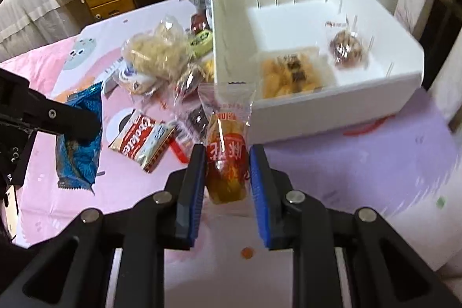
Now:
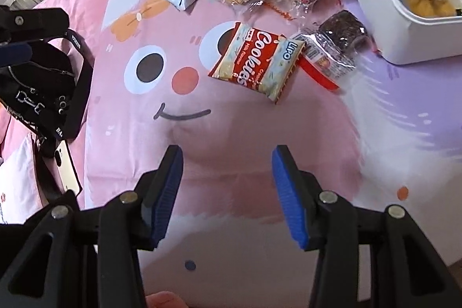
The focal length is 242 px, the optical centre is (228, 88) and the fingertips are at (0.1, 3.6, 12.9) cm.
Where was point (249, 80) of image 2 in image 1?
[129, 153]
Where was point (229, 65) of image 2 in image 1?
[119, 141]
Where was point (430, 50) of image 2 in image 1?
[277, 131]
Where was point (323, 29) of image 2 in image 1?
[191, 117]
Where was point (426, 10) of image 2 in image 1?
[283, 94]
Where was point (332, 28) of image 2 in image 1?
[198, 116]
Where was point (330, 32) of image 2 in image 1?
[197, 119]
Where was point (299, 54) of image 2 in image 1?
[168, 136]
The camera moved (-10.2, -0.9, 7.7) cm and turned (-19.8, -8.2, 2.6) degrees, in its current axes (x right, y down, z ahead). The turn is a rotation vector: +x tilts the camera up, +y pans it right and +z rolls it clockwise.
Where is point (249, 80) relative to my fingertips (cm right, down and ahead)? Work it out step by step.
In image 1: (129, 153)
Lens distortion: too large to triangulate
Depth by eye ≈ 23.3 cm
Right of the camera = (x - centre x) × depth / focal length = (249 - 228) × 23.3 / 242 = 2.0 cm
Down from the camera = (y - centre y) × depth / focal length = (80 - 88) × 23.3 / 242 = -0.8 cm
Offset = (right, down, depth) - fingertips = (2.0, -0.8, 23.3) - (0.1, 3.6, 12.9) = (1.9, -4.4, 10.4) cm
Would the fingertips close on that exact spot? no
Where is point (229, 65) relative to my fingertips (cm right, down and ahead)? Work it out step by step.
In image 1: (119, 141)
Lens distortion: too large to triangulate
Depth by eye ≈ 24.7 cm
Right of the camera = (x - centre x) × depth / focal length = (229 - 228) × 24.7 / 242 = 0.1 cm
Down from the camera = (y - centre y) × depth / focal length = (65 - 88) × 24.7 / 242 = -2.3 cm
Offset = (right, down, depth) - fingertips = (0.1, -2.3, 24.7) - (0.1, 3.6, 12.9) = (0.0, -5.9, 11.8) cm
Would the fingertips close on that exact spot? no
